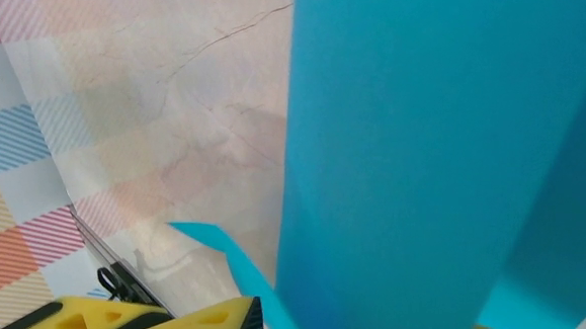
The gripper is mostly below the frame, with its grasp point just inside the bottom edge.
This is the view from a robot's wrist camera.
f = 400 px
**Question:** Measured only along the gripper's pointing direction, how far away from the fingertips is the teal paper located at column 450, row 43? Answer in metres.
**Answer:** about 0.009 metres

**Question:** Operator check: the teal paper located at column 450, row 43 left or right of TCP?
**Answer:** right

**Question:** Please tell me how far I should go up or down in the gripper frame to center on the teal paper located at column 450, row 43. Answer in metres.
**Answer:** up 0.060 metres

